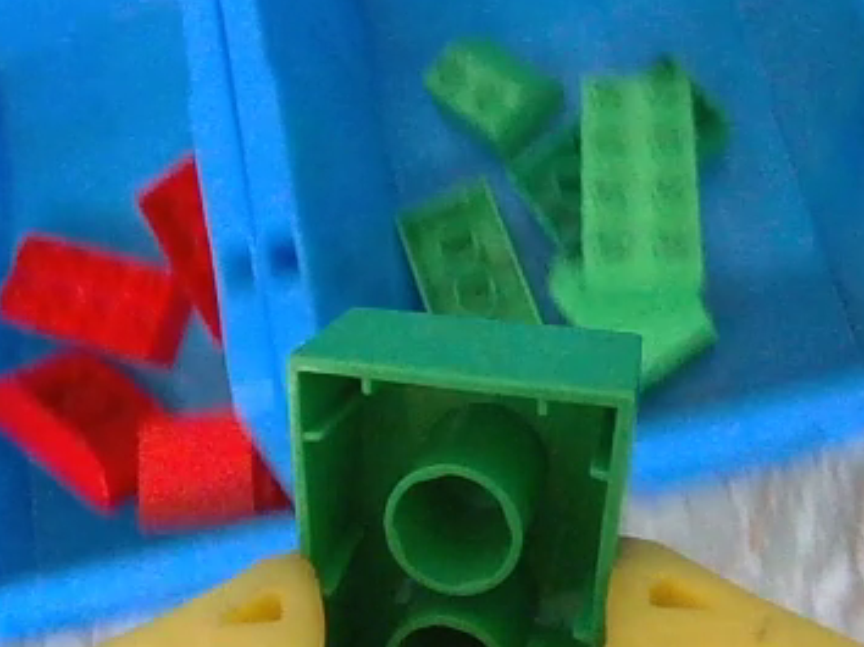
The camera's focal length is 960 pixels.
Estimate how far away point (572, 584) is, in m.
0.083
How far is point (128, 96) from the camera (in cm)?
36.6
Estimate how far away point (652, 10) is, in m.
0.326
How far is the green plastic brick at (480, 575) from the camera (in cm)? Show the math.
True size ≈ 2.7 cm
Edge pixels: (311, 559), (605, 588)
Size in pixels = √((605 - 311)² + (588 - 559)²) = 295 px
Distance = focal length × true size / size in pixels = 960 × 2.7 / 295 = 8.8 cm
